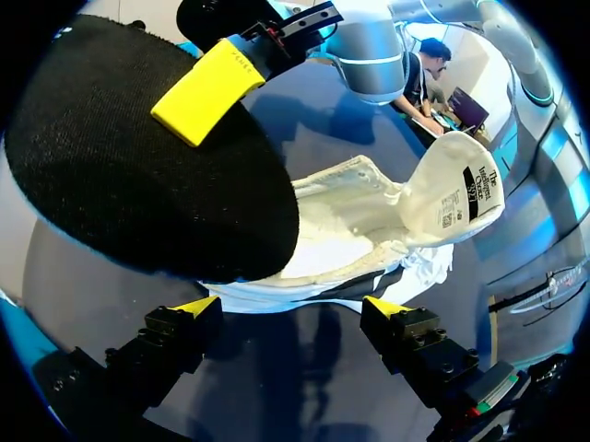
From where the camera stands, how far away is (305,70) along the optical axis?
1.827 ft

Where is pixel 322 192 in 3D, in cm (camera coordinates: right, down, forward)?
(2.0, -2.3, 13.6)

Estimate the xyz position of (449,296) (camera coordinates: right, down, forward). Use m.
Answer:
(0.229, 0.105, 0.204)

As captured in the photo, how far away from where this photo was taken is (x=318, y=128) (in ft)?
1.09

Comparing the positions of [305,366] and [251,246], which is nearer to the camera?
[251,246]

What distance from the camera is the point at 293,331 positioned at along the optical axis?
0.541ft

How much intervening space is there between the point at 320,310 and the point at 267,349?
6.4 cm

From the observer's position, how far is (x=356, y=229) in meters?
0.19

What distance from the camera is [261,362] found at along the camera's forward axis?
14.5cm

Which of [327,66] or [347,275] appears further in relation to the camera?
[327,66]

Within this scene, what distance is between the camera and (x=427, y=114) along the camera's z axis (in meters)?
1.02

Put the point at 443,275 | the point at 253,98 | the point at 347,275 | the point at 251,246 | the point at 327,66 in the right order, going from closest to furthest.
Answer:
the point at 251,246 → the point at 347,275 → the point at 443,275 → the point at 253,98 → the point at 327,66

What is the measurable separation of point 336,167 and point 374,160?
0.24m

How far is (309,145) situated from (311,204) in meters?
0.19

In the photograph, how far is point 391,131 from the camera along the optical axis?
0.39 m

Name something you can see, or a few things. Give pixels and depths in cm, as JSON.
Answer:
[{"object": "tongue", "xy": [457, 189], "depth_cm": 9.0}]

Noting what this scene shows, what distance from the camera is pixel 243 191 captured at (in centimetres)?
6.7

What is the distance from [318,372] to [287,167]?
0.26 meters
